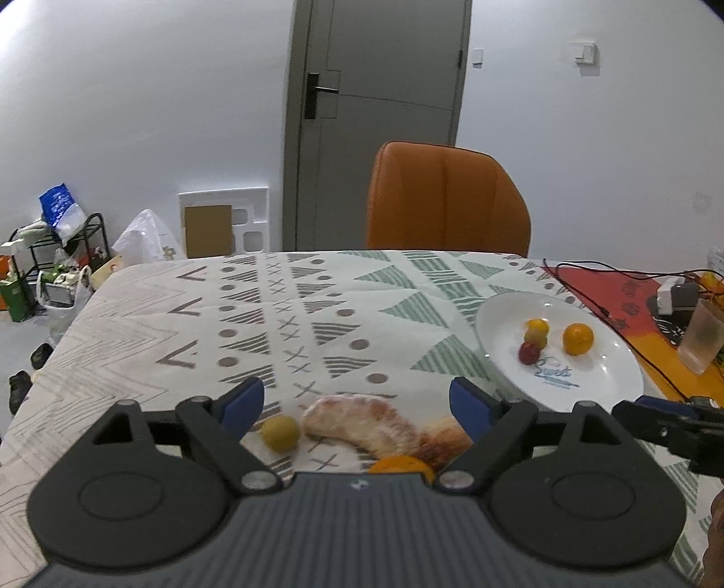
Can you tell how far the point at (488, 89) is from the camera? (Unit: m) 1.26
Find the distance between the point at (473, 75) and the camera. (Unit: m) 1.34
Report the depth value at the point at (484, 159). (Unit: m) 0.79
